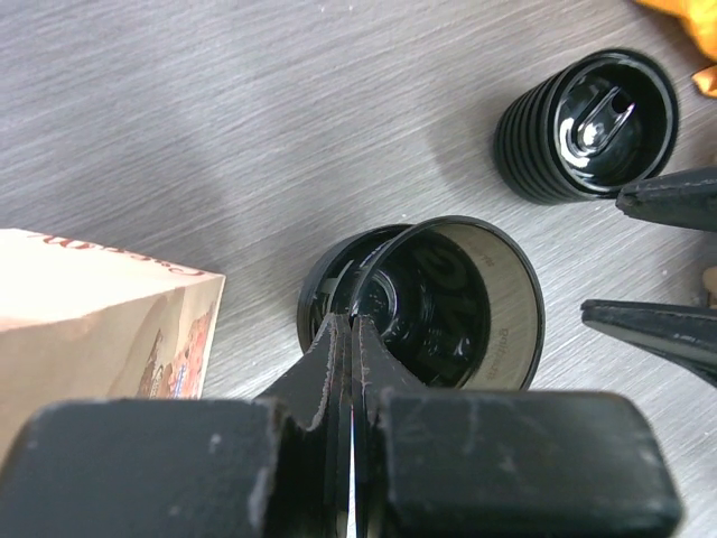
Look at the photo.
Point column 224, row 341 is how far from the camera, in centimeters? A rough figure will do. around 30 centimeters
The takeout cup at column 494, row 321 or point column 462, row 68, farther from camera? point column 462, row 68
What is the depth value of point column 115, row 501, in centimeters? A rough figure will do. around 3 centimeters
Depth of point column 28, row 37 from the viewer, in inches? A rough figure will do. around 11 inches
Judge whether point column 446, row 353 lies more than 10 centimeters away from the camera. yes
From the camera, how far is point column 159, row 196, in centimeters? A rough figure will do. around 29 centimeters
